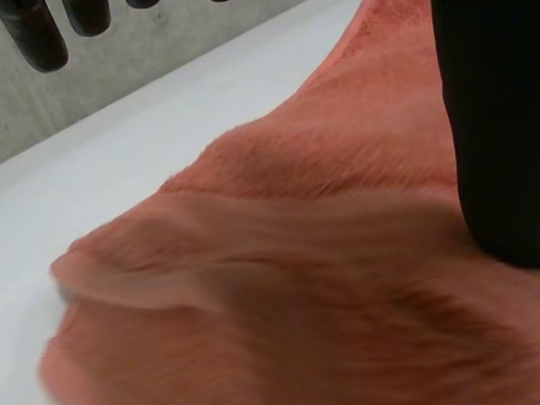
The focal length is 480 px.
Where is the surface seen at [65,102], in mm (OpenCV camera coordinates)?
(-276, -135, 628)

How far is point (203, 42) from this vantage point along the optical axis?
0.73m

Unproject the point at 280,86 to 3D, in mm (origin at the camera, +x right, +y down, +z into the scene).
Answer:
(8, -100, 413)

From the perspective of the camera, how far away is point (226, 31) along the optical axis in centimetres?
75.1

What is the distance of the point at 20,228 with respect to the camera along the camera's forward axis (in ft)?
1.17

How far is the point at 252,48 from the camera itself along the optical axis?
2.046 ft

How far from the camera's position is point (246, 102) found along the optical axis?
0.41 meters

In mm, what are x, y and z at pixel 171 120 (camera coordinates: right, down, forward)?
(-95, -78, 455)

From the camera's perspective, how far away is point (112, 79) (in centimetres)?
65.9

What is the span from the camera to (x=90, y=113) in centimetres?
64.7

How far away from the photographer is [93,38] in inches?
24.87

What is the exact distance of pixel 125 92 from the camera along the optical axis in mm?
672
